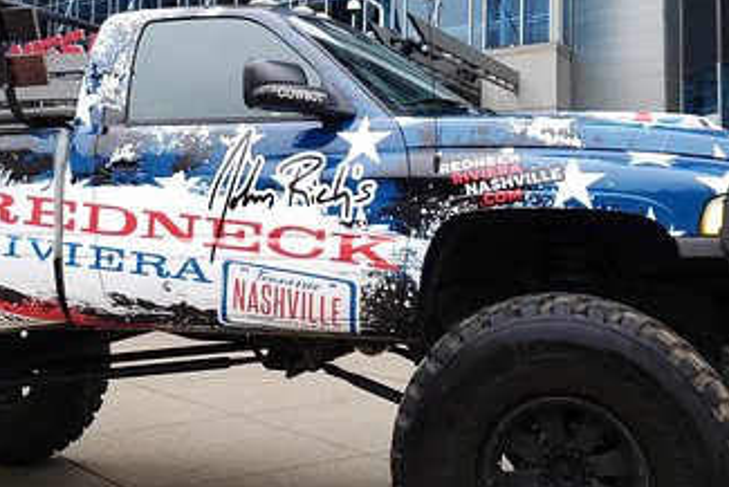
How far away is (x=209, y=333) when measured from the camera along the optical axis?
14.2 feet

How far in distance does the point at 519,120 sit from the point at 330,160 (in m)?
0.69

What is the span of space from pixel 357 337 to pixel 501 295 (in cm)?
72

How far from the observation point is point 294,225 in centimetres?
397

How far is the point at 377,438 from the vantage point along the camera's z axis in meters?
6.95

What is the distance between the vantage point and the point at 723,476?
3447 mm

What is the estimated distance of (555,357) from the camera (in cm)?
360

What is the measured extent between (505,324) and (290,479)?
8.33ft

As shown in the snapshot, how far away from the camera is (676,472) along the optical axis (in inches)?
137

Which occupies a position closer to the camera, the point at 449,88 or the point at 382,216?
the point at 382,216

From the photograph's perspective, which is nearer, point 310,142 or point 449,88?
point 310,142

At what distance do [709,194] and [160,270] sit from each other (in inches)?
76.8

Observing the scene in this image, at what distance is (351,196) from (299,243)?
0.83ft

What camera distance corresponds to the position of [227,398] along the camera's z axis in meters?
8.23

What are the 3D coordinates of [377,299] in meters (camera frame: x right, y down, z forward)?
(0.04, 0.20, 3.90)

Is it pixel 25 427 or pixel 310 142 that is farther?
pixel 25 427

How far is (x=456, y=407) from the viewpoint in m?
3.65

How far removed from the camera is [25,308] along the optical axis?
4.30 m

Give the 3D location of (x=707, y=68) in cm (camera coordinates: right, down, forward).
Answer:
(597, -308, 1960)

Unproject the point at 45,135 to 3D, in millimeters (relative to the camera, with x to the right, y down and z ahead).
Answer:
(-1288, -433, 4302)

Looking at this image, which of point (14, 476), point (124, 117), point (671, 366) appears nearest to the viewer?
point (671, 366)

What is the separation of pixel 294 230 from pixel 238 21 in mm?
997

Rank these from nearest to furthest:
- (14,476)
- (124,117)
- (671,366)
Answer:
(671,366) < (124,117) < (14,476)
